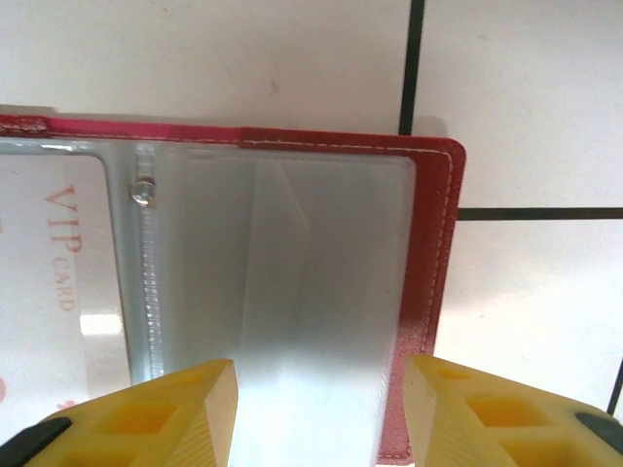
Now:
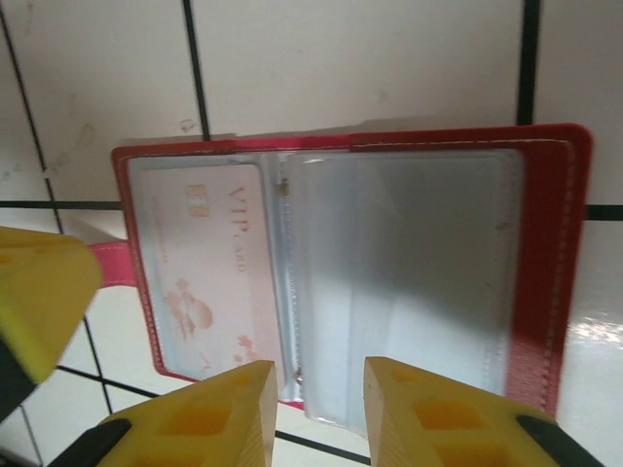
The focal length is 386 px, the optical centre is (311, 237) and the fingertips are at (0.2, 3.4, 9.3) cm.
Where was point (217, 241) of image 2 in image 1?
[21, 269]
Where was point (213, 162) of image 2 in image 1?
[14, 149]
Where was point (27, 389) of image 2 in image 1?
out of view
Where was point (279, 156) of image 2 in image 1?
[135, 146]
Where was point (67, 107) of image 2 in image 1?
out of view
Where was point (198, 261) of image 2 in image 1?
out of view
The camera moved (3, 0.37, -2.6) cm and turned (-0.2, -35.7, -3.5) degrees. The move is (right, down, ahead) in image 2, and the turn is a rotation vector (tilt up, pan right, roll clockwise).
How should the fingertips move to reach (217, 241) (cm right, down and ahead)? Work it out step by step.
Same point in image 1: (21, 269)
Lens distortion: small
Without the rotation = (21, 269) rotated by (0.2, 35.7, 3.5) degrees = (302, 254)
Shift in x = 302 − 217 = 85 px
Pixels from centre = 302 − 311 = -9 px
Depth = (focal length × move right − pixels from centre × move ahead) ÷ shift = (386 × 3 − (-9) × (-2.6)) ÷ 85 = (1158 − 23.4) ÷ 85 = 1134.6 ÷ 85 = 13.3 cm
Right of the camera = (x − centre x) × depth ÷ focal length = (217 − 311) × 13.3 ÷ 386 = -3.2 cm
Down from the camera = (y − centre y) × depth ÷ focal length = (241 − 237) × 13.3 ÷ 386 = 0.1 cm
Offset = (right, down, depth) − fingertips = (-3.2, 0.1, 13.3) − (0.2, 3.4, 9.3) = (-3.4, -3.3, 4.0) cm
Would the fingertips close on that exact spot? no
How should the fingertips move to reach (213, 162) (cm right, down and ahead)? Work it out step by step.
Same point in image 1: (14, 149)
Lens distortion: small
Without the rotation = (14, 149) rotated by (0.2, 35.7, 3.5) degrees = (303, 158)
Shift in x = 303 − 213 = 90 px
Pixels from centre = 303 − 311 = -8 px
Depth = (focal length × move right − pixels from centre × move ahead) ÷ shift = (386 × 3 − (-8) × (-2.6)) ÷ 90 = (1158 − 20.8) ÷ 90 = 1137.2 ÷ 90 = 12.6 cm
Right of the camera = (x − centre x) × depth ÷ focal length = (213 − 311) × 12.6 ÷ 386 = -3.2 cm
Down from the camera = (y − centre y) × depth ÷ focal length = (162 − 237) × 12.6 ÷ 386 = -2.4 cm
Offset = (right, down, depth) − fingertips = (-3.2, -2.4, 12.6) − (0.2, 3.4, 9.3) = (-3.4, -5.8, 3.3) cm
Would the fingertips close on that exact spot? no
